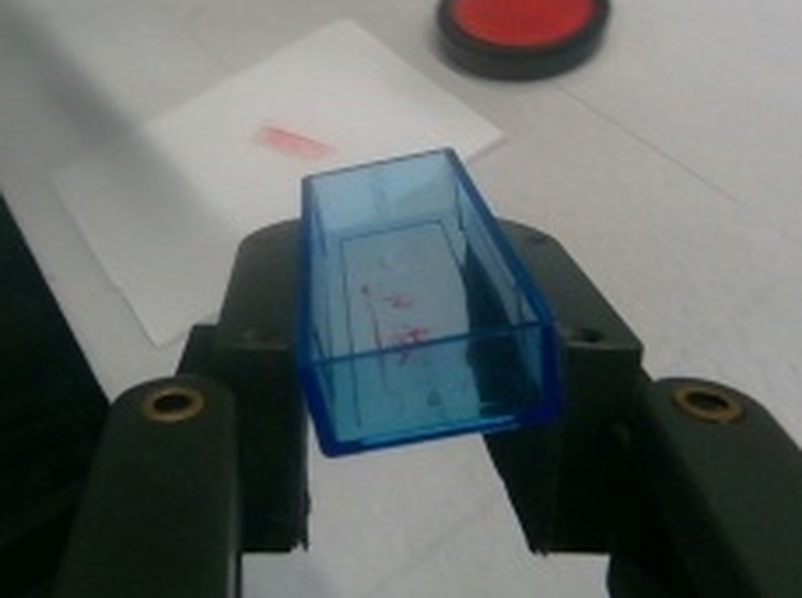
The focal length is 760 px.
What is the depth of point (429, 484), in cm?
20.4
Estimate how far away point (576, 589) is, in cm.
18.3
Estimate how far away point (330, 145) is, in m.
0.293
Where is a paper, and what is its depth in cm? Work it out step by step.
Position in the image: (334, 106)
Edges: (102, 265), (415, 72)
Apparent span = √((415 − 102)² + (265 − 72)²) = 368 px
Physical span ≈ 14.5 cm
Distance = focal length × physical span / apparent span = 760 × 14.5 / 368 = 29.9 cm
